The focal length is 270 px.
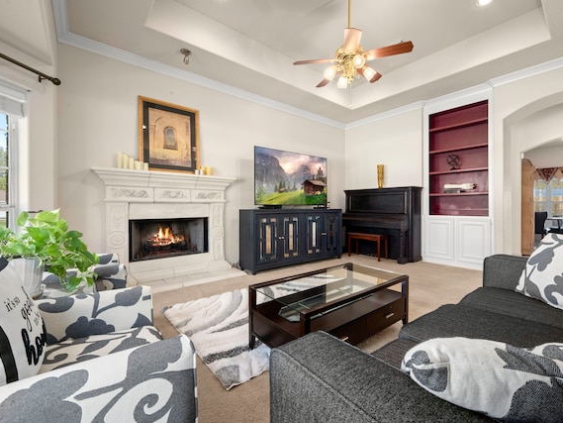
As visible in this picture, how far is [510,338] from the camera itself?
114 cm

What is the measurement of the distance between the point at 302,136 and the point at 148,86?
2.59 metres

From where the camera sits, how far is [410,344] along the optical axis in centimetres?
117

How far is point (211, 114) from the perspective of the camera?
3.94 meters

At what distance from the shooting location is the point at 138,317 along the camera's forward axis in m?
1.35

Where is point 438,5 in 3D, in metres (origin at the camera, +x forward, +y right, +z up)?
(2.91, 1.74, 2.27)

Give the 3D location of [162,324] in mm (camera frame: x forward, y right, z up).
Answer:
(2230, -972, -926)

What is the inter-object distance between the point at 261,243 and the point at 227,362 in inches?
87.5

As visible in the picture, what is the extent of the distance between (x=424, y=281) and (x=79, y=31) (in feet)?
16.0

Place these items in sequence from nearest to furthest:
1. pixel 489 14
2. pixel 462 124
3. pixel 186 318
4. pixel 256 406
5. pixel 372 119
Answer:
pixel 256 406
pixel 186 318
pixel 489 14
pixel 462 124
pixel 372 119

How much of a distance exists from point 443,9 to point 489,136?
196 cm

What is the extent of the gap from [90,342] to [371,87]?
195 inches

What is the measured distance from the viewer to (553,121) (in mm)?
4158

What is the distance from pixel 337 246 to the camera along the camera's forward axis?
477 cm

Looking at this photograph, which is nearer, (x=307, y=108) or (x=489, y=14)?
(x=489, y=14)

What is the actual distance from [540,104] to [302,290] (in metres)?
4.24

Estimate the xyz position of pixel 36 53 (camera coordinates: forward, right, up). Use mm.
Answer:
(2356, -2097, 1347)

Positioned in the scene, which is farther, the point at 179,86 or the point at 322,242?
the point at 322,242

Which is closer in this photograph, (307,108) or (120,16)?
(120,16)

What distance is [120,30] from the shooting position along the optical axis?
2.88m

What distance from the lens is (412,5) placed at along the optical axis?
115 inches

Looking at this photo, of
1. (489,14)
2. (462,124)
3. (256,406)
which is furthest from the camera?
(462,124)

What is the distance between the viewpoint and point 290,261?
4.17 m
